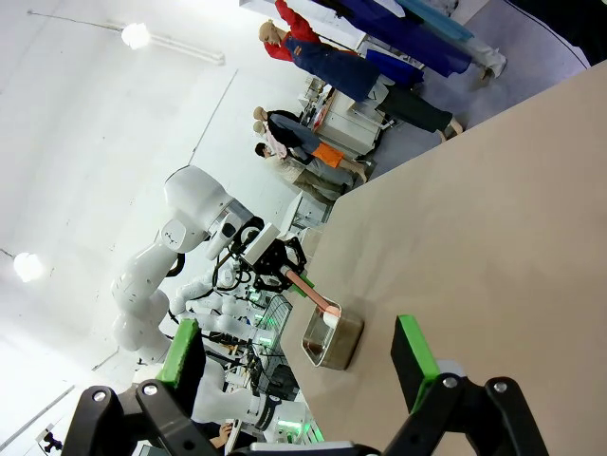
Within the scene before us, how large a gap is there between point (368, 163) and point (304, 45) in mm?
2502

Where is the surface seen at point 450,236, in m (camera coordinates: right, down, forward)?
(0.214, 0.003, 0.475)

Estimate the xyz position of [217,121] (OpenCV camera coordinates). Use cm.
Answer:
(-120.1, -155.4, 447.8)

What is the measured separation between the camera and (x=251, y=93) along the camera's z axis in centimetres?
460.5

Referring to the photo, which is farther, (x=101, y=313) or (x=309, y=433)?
(x=101, y=313)

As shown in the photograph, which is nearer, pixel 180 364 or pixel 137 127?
pixel 180 364

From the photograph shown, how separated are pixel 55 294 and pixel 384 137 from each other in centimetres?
499.5

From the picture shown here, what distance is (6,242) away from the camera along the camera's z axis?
349.5 centimetres

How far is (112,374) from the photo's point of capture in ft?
12.55

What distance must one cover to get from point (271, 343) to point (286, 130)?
286.3 centimetres

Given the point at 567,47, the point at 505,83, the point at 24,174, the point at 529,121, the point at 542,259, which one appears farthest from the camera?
the point at 24,174

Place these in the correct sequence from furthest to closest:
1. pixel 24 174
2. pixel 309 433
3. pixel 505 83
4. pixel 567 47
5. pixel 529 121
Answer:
pixel 24 174 → pixel 505 83 → pixel 567 47 → pixel 309 433 → pixel 529 121

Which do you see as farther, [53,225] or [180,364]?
[53,225]

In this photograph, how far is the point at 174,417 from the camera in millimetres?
79

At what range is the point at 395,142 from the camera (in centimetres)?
385.6

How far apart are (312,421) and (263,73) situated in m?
4.67

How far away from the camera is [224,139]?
4524mm

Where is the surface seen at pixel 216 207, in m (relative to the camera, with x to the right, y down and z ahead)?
(-0.163, -0.049, 0.622)

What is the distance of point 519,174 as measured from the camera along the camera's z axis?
1.204 ft

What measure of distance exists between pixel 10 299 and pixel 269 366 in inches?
164.95

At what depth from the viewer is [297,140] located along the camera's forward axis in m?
4.28

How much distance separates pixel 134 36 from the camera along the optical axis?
3803 millimetres

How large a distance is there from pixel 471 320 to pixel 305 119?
4641 millimetres
